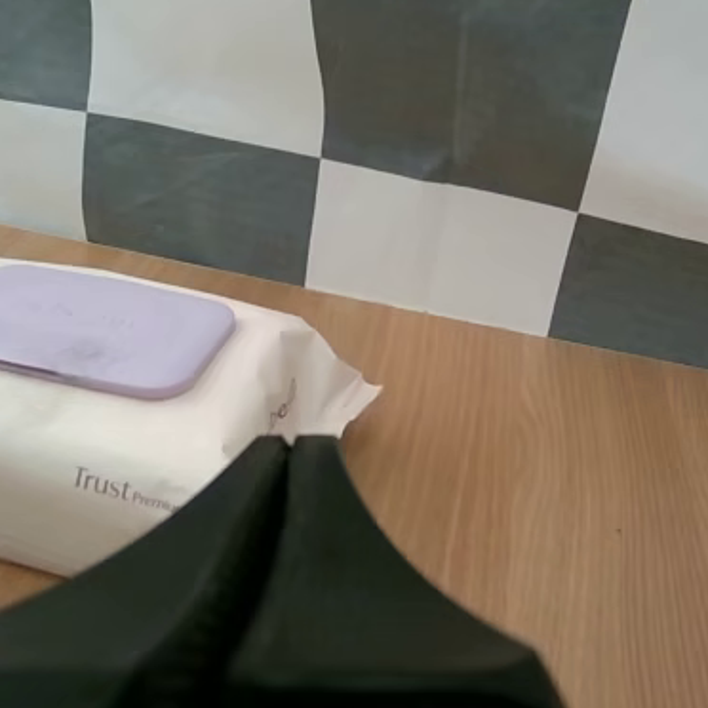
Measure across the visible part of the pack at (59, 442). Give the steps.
Physical size: about 11.2 cm
Endpoints: (32, 567), (97, 272)
Apparent size = sqrt((97 - 32)^2 + (567 - 272)^2) = 302 px
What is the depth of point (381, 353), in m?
0.420
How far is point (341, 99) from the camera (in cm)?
42.1
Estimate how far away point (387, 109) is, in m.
0.415
